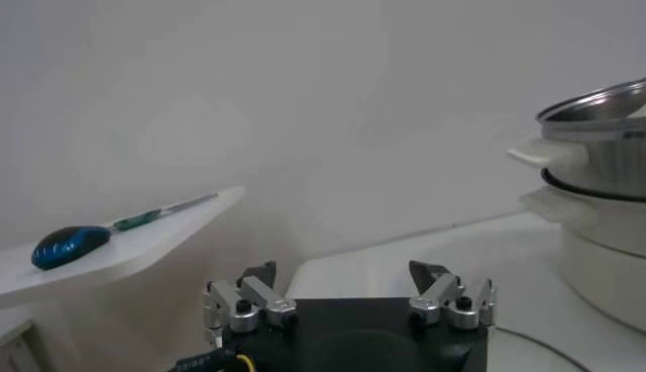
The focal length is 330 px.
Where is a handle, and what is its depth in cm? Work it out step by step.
Pixel: (541, 153)
Edges: (507, 151), (586, 155)
Size in the image = √((586 - 507)² + (155 - 151)²) = 79 px
True size ≈ 7.9 cm
Distance from the camera = focal length × true size / size in the image = 330 × 7.9 / 79 = 33.0 cm
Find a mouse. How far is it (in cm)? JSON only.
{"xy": [75, 241], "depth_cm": 39.0}
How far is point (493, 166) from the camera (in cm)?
65.1
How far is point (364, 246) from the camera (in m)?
0.708
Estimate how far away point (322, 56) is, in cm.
61.4
